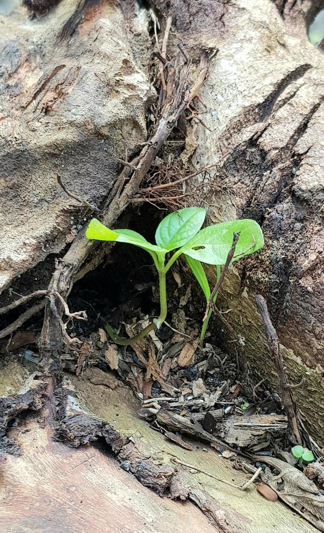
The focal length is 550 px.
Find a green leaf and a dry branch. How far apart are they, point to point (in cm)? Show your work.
Green leaf: pixel (223, 240), depth ≈ 27.1 cm
Dry branch: pixel (279, 368), depth ≈ 26.8 cm
Offset in the image plane ≈ 6.8 cm
Depth offset = 27.1 - 26.8 = 0.3 cm
Straight-line distance = √(offset in the image plane² + depth offset²) = √(6.8² + 0.3²) = 6.8 cm
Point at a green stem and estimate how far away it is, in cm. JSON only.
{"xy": [210, 310], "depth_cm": 30.8}
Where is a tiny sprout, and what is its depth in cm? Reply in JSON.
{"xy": [188, 246], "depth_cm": 27.9}
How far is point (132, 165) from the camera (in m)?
0.290
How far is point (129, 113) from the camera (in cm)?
29.9
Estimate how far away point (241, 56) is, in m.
0.329
